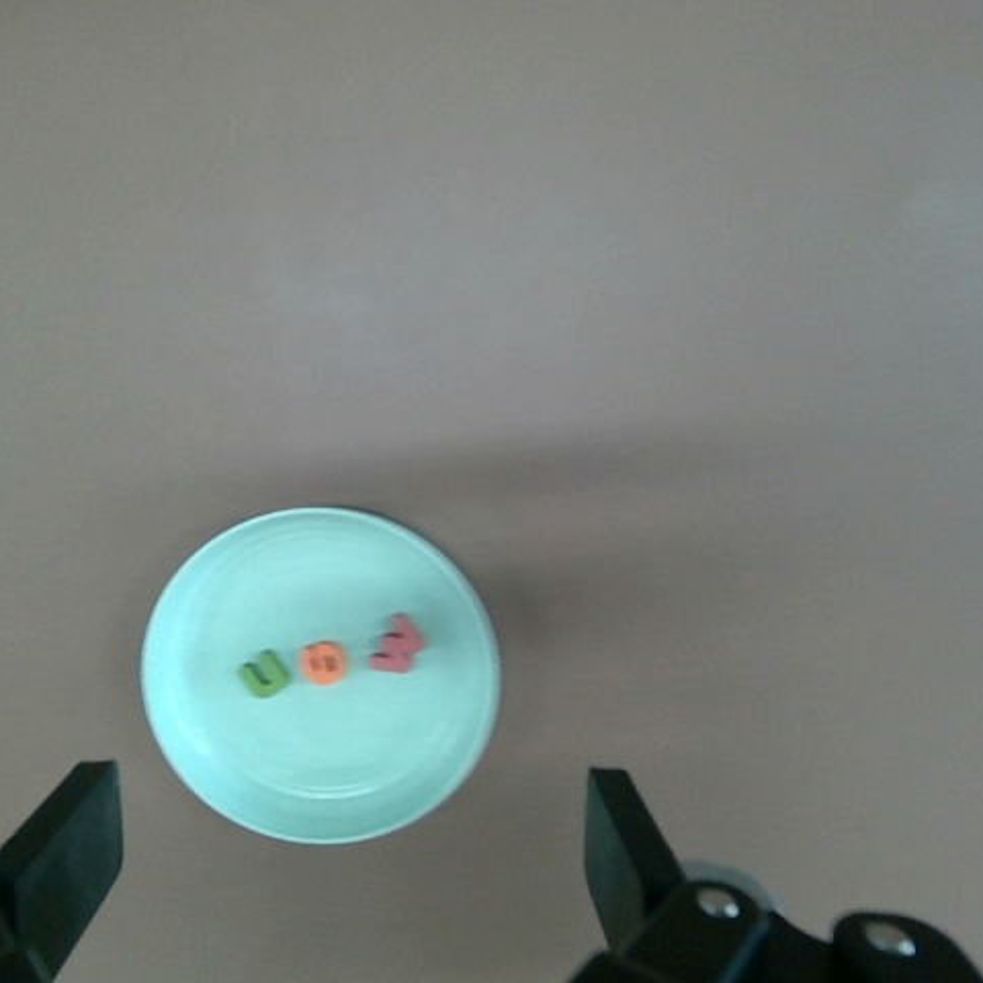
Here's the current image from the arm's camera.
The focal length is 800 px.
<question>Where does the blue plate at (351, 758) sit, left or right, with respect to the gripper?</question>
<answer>left</answer>
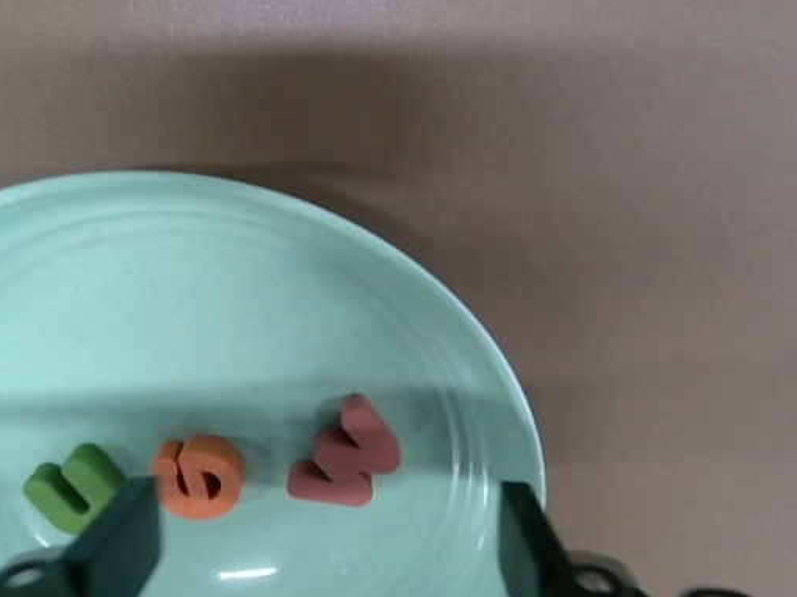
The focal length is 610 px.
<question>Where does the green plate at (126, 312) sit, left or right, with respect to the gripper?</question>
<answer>left</answer>
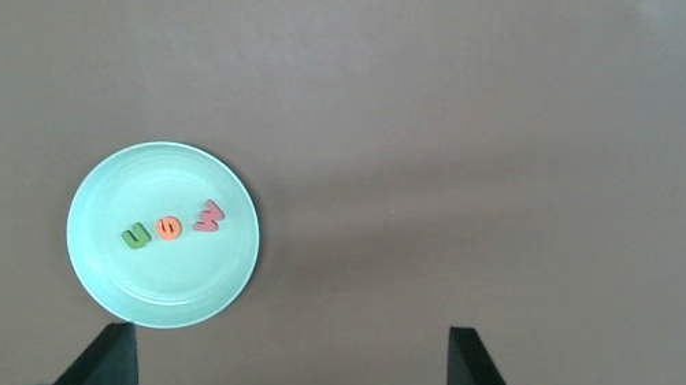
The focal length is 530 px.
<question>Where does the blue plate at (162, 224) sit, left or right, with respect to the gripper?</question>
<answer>left</answer>
